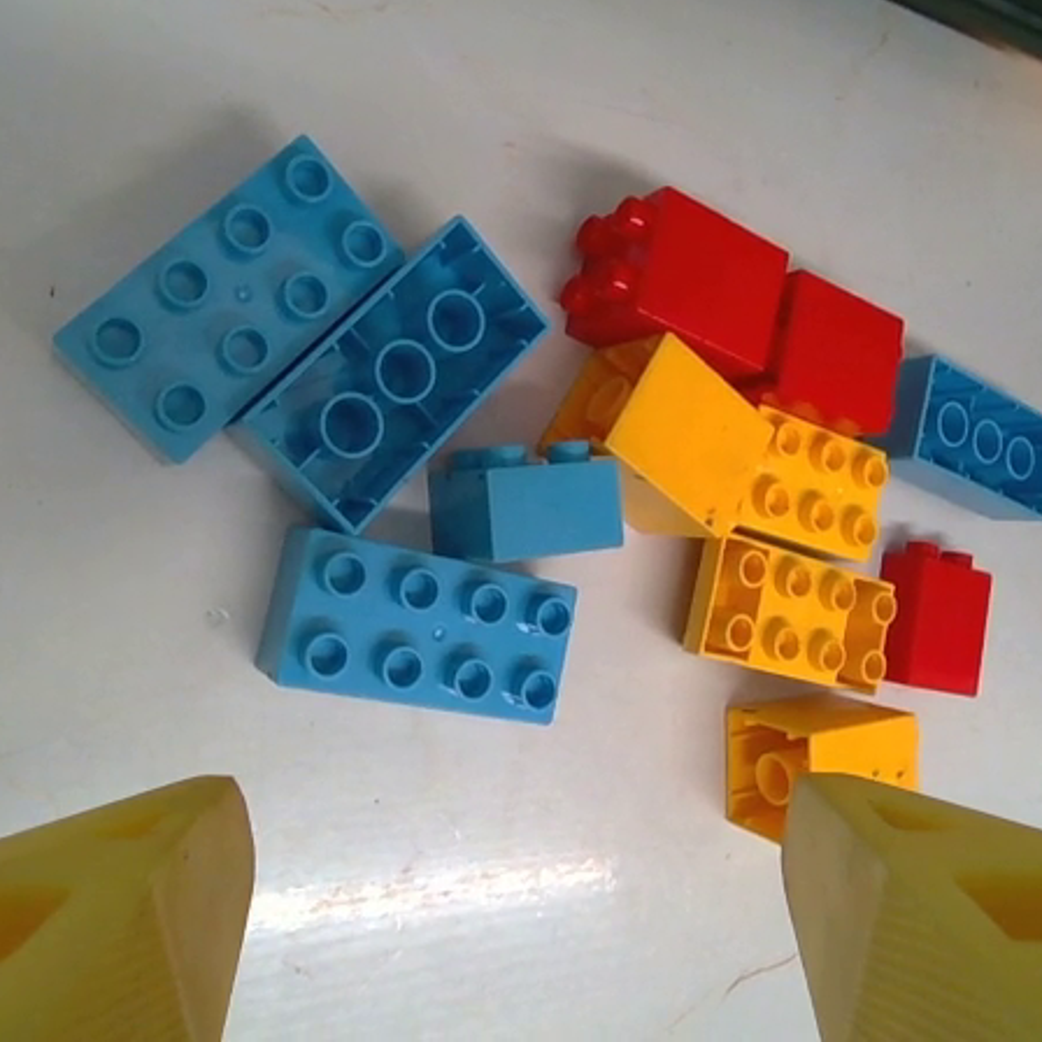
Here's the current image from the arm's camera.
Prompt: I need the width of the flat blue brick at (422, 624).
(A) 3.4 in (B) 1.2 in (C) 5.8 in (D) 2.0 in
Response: B

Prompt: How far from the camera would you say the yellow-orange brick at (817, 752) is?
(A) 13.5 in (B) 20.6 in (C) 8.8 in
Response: C

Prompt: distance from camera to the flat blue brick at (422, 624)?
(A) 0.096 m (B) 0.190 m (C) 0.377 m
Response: B

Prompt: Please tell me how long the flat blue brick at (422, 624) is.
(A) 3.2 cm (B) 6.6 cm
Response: B

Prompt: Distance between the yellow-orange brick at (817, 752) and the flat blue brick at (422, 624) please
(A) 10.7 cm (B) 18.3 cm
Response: A

